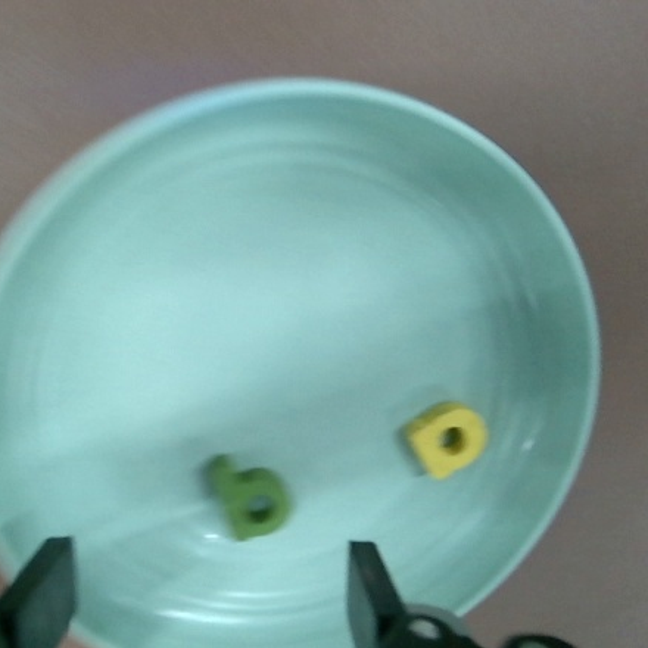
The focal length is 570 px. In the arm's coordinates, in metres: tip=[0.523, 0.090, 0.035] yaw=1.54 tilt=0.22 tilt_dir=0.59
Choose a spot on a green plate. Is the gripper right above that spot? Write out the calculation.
Green plate: pixel (283, 265)
Where the gripper would land: (206, 494)
Offset right in the image ≈ 0.027 m
Offset up in the image ≈ 0.079 m
Image right, in the arm's axes = (cos(yaw), sin(yaw)) = (cos(1.54), sin(1.54)) = (0.031, 1.000)
Image up, in the arm's axes = (-sin(yaw), cos(yaw)) = (-1.000, 0.031)
Move = offset right · image right + offset up · image up = 0.027 · (0.031, 1.000) + 0.079 · (-1.000, 0.031) = (-0.078, 0.029) m
Goal = tip + move = (0.523, 0.090) + (-0.078, 0.029) = (0.445, 0.119) m
Distance to move = √((-0.078)² + 0.029²) = 0.083 m
Lined up (within 0.02 m)? 0.083 ≥ 0.02, so no
